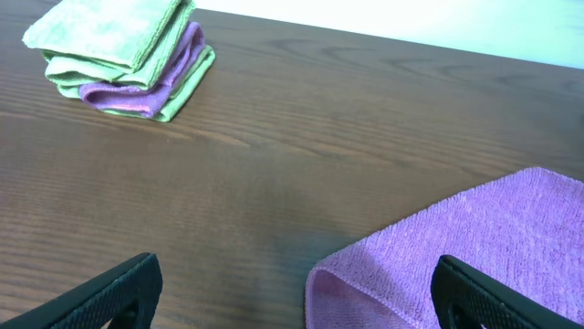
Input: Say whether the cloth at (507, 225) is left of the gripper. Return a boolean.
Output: False
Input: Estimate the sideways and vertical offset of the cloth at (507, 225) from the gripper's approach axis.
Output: 20.5 cm to the right, 10.3 cm down
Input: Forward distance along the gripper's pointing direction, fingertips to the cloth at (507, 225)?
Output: 15.7 cm
